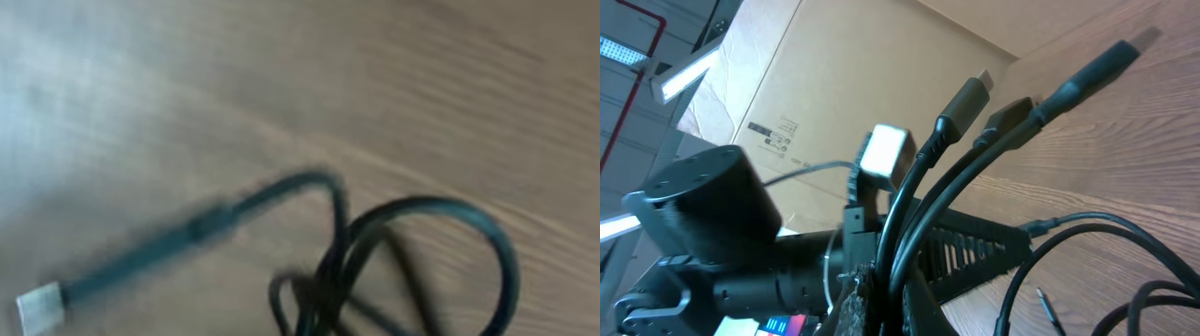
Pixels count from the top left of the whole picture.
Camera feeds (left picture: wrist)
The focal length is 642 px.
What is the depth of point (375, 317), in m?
0.411
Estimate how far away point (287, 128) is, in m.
0.377
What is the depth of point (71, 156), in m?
0.315
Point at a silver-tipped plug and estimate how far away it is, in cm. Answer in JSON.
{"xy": [40, 311], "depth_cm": 30.9}
